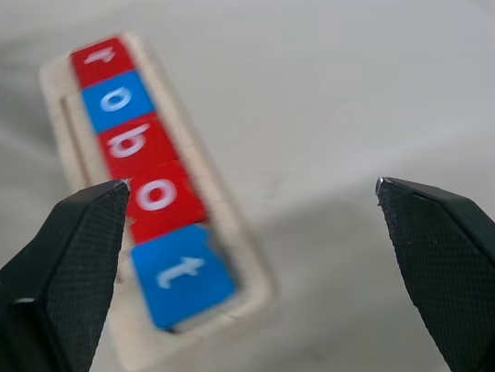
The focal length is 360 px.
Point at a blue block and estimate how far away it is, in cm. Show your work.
Location: (183, 277)
Opposite edges: (143, 291), (221, 259)
Apparent span = sqrt((221 - 143)^2 + (291 - 259)^2) = 84 px
True span: about 3.0 cm
Depth = focal length * true span / apparent span = 360 * 3.0 / 84 = 12.9 cm
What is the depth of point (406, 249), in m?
0.09
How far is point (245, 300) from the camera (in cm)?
13.4
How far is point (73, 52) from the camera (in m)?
0.20
